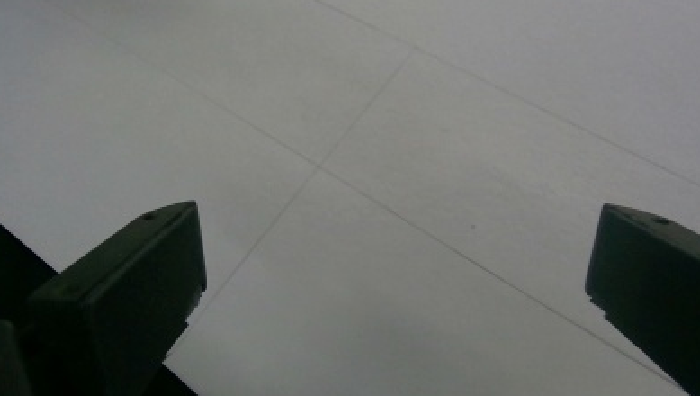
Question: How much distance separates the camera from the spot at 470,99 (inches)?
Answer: 8.2 inches, roughly.

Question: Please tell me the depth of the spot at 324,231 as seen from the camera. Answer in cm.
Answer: 18.2 centimeters or so.

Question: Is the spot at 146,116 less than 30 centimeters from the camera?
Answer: yep

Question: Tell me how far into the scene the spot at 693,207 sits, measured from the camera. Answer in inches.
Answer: It's about 7.1 inches away.

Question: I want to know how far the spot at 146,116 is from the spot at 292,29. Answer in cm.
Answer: It comes to 9.6 centimeters.

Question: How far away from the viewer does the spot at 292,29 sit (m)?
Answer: I'd estimate 0.232 meters.

